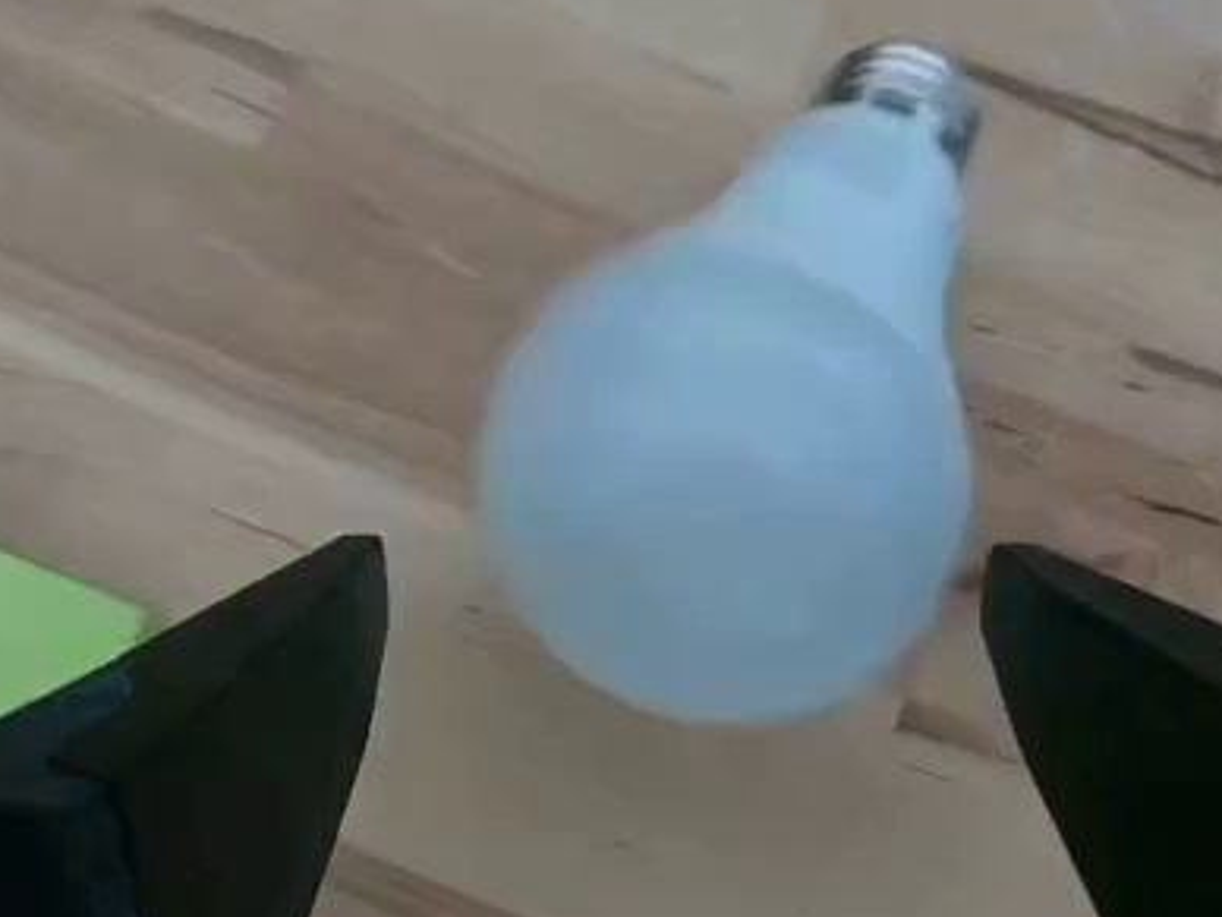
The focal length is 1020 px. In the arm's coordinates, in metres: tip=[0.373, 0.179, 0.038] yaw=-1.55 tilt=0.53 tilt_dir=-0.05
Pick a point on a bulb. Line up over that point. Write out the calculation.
Bulb: at (810, 417)
Spot straight below the gripper: (653, 571)
Gap right in the picture: about 0.010 m
Gap up in the picture: about 0.015 m
Picture right, in the arm's axes = (cos(yaw), sin(yaw)) = (cos(-1.55), sin(-1.55)) = (0.021, -1.000)
Picture up, in the arm's axes = (-sin(yaw), cos(yaw)) = (1.000, 0.021)
Move = gap right * picture right + gap up * picture up = 0.010 * (0.021, -1.000) + 0.015 * (1.000, 0.021) = (0.015, -0.010) m
Goal = tip + move = (0.373, 0.179) + (0.015, -0.010) = (0.388, 0.169) m
Length of the move = sqrt(0.015^2 + (-0.010)^2) = 0.018 m
Lined up before moving (within 0.02 m)? 0.018 < 0.02, so yes
